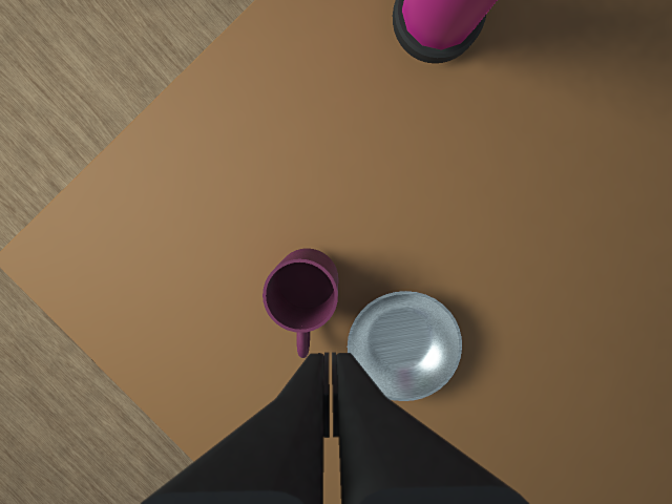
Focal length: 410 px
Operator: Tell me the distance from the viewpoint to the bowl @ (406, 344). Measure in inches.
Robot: 18.2in, roughly.
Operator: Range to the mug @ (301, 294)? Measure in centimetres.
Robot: Around 45.6cm.
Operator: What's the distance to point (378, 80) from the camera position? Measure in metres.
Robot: 0.429m, roughly.
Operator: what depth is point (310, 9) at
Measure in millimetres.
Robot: The depth is 421mm.
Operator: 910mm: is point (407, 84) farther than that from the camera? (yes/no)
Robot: No
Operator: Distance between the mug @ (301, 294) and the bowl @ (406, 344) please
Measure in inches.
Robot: Around 5.1in.
